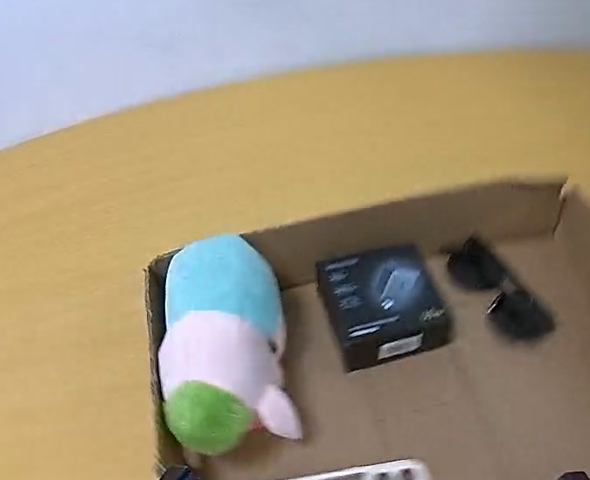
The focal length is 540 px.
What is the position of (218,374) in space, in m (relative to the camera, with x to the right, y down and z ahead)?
(-0.056, 0.095, 0.377)

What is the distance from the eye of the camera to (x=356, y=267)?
0.498m

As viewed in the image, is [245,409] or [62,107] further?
[62,107]

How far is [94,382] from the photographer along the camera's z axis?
49.7 cm

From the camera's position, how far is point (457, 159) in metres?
0.678

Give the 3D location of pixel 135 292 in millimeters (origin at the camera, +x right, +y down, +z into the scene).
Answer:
(-177, 53, 573)

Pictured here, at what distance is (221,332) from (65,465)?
21.3 cm

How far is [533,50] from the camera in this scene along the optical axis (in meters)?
0.907

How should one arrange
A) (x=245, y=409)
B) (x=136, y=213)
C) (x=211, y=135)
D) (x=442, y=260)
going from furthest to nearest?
1. (x=211, y=135)
2. (x=136, y=213)
3. (x=442, y=260)
4. (x=245, y=409)

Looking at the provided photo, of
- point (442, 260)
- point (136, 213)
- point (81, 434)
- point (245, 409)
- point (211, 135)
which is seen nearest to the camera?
point (245, 409)

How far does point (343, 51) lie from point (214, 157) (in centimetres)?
31.4

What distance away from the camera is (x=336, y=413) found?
0.442m

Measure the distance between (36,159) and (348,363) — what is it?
2.098 feet

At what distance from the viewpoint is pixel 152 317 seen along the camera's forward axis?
439mm

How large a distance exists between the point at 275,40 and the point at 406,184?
14.46 inches

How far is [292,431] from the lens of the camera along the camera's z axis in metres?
0.399

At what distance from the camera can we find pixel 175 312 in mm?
419

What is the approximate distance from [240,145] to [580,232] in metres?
0.457

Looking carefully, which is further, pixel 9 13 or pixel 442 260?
pixel 9 13

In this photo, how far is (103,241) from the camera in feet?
2.097

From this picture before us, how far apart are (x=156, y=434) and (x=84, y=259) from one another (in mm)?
322

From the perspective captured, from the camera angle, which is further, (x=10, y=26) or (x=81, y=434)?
(x=10, y=26)

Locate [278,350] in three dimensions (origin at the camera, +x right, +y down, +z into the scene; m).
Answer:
(-0.015, 0.093, 0.451)
